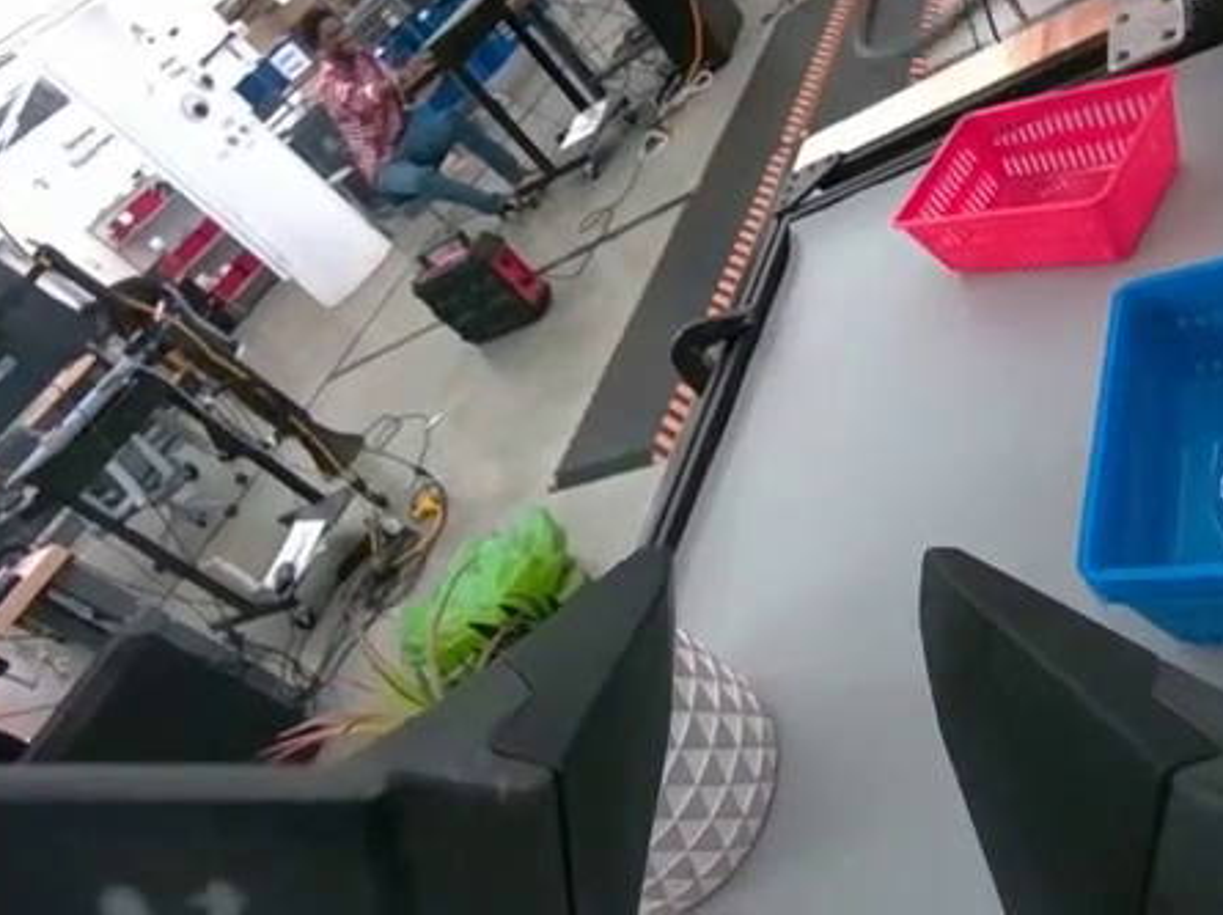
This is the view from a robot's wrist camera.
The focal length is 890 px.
**Is the breadth of the red basket smaller than 30 centimetres? Format: JSON**
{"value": true}

**At what distance from the camera does the red basket appear? In cm, please. Format: JSON**
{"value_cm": 59.9}

